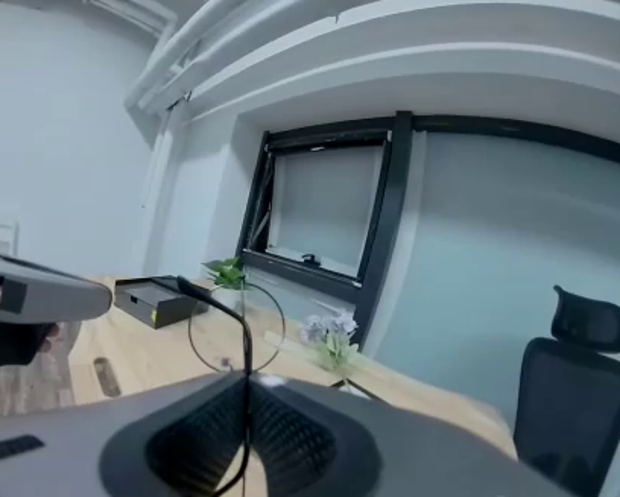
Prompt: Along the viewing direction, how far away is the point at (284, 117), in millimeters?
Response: 1314

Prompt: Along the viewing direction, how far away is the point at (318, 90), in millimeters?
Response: 1015

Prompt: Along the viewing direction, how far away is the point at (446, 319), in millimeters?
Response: 964

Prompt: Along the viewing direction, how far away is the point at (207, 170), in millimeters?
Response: 1406

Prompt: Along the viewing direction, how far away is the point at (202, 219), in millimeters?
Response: 1357

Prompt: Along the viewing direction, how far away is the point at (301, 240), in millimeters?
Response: 1500

